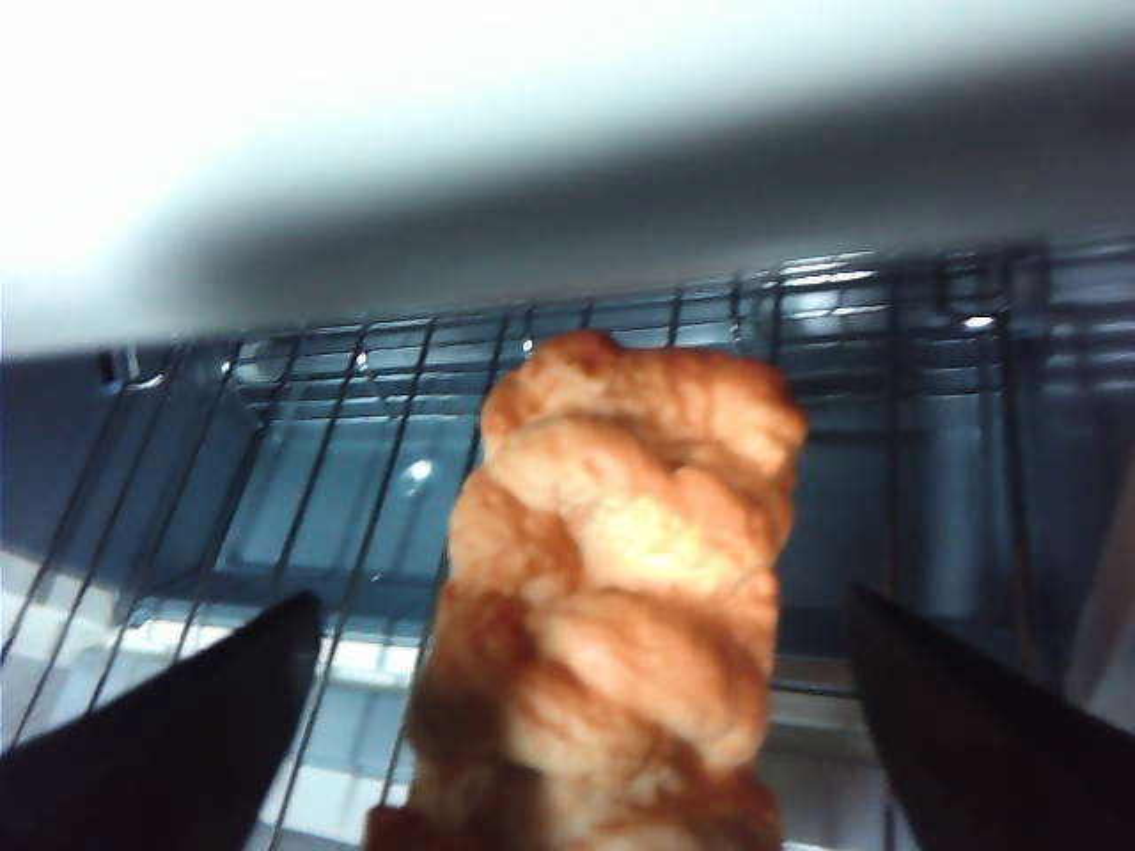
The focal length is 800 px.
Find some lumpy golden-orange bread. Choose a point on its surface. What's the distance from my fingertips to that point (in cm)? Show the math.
Where the fingertips would meet: pixel (588, 615), depth ≈ 12.3 cm
Lumpy golden-orange bread: pixel (589, 704), depth ≈ 10.2 cm
Forward = object depth − fingertip depth = 10.2 − 12.3 = -2.1 cm
Right of the fingertips ≈ 0.0 cm
Down from the fingertips ≈ 0.6 cm
Total distance = √(forward² + right² + down²) = √((-2.1)² + 0.0² + 0.6²) = 2.2 cm
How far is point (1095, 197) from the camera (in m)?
0.04
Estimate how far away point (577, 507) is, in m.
0.11
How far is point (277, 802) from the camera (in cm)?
22.9
